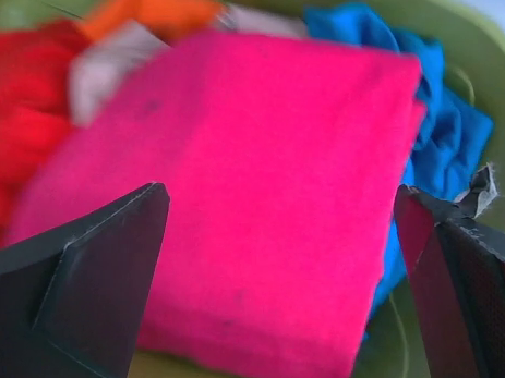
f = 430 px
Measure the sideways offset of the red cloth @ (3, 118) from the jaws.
0.160 m to the left, approximately.

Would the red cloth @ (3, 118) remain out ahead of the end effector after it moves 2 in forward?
Yes

